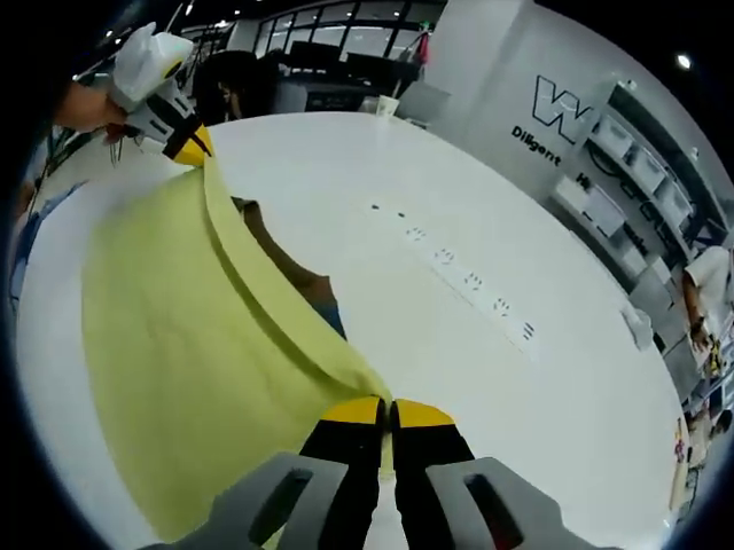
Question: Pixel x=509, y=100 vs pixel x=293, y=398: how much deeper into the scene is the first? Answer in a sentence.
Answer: I'd say 138.3 centimetres.

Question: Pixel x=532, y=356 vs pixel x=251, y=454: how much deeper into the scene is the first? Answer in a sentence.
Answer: I'd say 11.7 centimetres.

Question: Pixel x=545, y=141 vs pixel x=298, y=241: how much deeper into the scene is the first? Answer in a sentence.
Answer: I'd say 131.1 centimetres.

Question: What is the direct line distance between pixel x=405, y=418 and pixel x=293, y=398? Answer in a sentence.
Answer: They're about 6.9 centimetres apart.

